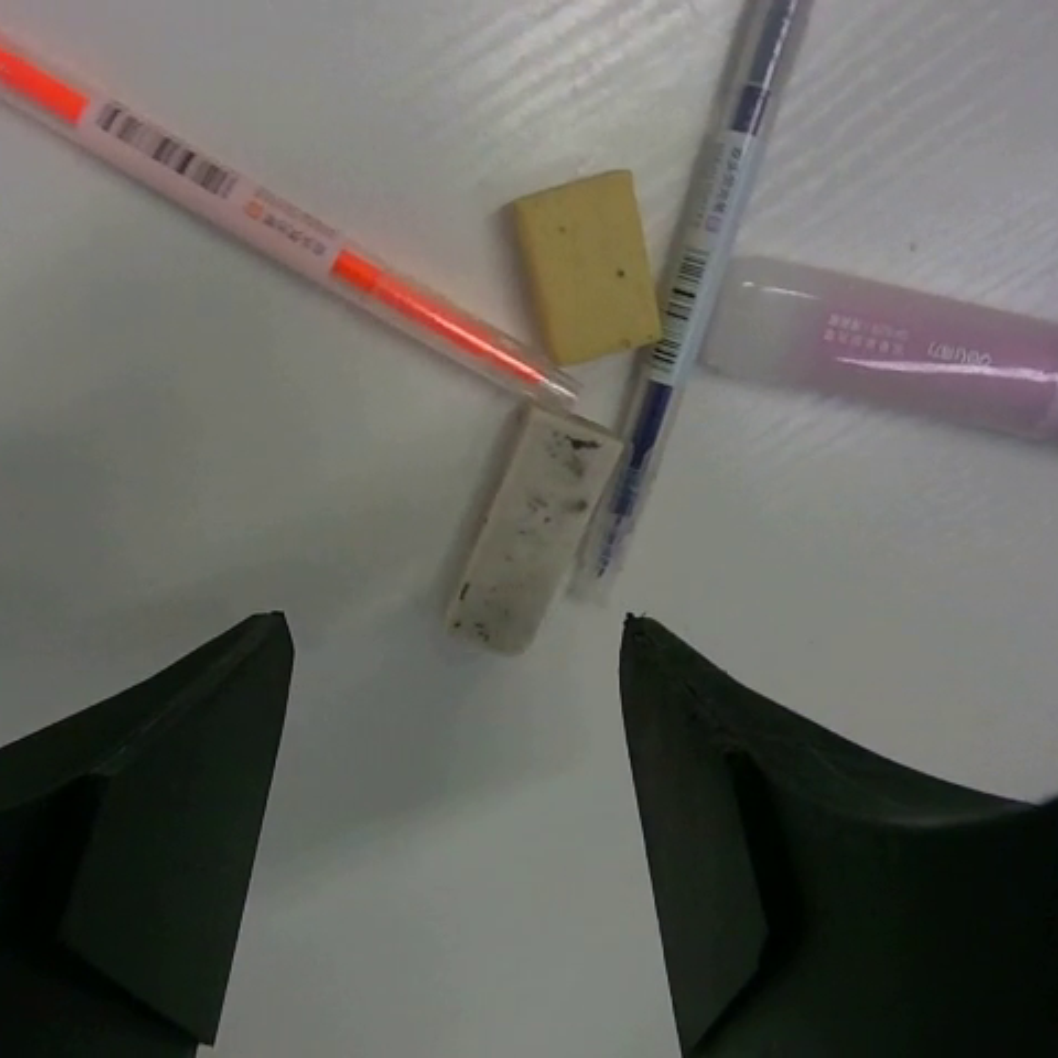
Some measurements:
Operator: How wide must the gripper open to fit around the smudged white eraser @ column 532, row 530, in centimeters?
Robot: 2.2 cm
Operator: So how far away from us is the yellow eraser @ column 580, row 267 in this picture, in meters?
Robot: 0.166 m
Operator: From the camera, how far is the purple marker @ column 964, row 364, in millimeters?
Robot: 183 mm
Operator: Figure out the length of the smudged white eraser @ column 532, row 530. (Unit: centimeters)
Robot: 5.6 cm
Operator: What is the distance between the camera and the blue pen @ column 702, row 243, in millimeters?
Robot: 169 mm
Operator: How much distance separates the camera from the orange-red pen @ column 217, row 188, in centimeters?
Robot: 15.7 cm
